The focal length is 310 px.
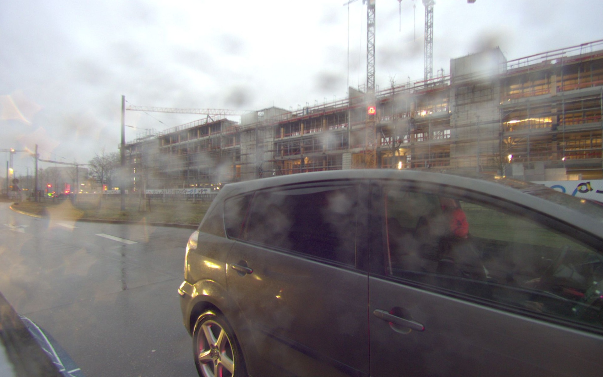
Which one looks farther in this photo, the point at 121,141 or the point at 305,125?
the point at 305,125

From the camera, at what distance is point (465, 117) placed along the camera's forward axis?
4124cm

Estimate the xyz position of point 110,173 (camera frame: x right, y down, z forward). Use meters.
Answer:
(-17.96, -1.29, 30.25)

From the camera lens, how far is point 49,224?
47.7 ft

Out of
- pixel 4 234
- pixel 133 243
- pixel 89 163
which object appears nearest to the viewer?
pixel 133 243

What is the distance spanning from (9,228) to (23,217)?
25.4 ft

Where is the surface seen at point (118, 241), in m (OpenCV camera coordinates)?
(-5.32, 1.57, 9.34)

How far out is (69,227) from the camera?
1331cm

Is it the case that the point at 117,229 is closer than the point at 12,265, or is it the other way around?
the point at 12,265

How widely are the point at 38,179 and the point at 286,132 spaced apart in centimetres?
4603

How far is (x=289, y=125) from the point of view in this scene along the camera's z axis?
62.8 m

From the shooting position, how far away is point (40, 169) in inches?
1986

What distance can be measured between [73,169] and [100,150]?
10.3 metres

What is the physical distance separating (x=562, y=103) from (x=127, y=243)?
151ft

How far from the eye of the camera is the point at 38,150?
2131 inches

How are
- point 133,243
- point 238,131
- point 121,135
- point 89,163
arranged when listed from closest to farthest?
1. point 133,243
2. point 121,135
3. point 89,163
4. point 238,131

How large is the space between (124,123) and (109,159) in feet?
17.6

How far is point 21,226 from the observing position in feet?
46.3

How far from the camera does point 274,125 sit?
64834 mm

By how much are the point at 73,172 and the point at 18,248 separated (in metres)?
34.7

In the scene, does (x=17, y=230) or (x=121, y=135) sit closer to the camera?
(x=17, y=230)

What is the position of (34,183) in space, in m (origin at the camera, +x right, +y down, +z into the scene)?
(-45.06, -0.69, 53.84)

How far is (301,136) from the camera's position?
60.6 metres
